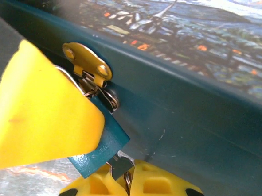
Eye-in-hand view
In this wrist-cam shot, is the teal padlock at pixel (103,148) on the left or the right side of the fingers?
left
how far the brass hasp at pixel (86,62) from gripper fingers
6.1 centimeters
